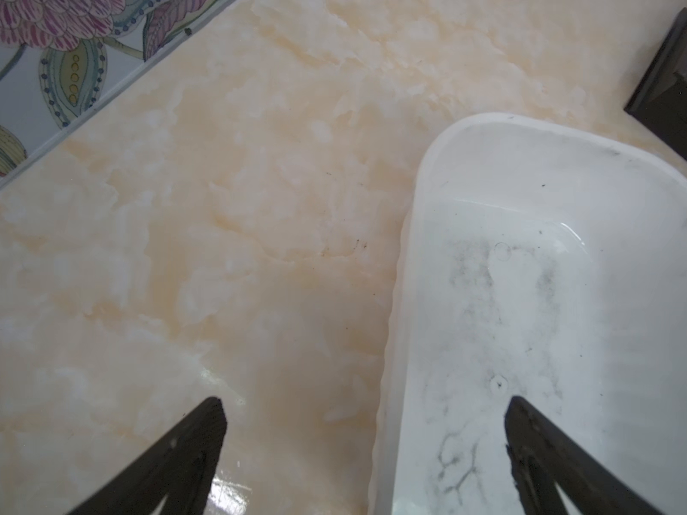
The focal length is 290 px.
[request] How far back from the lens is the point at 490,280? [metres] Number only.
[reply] 0.182
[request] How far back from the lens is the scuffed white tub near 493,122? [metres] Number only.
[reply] 0.133
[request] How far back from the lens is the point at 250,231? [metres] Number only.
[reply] 0.179
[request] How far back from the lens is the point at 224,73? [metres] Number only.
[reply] 0.201
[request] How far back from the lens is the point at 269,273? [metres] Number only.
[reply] 0.174
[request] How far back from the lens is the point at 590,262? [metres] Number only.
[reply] 0.190
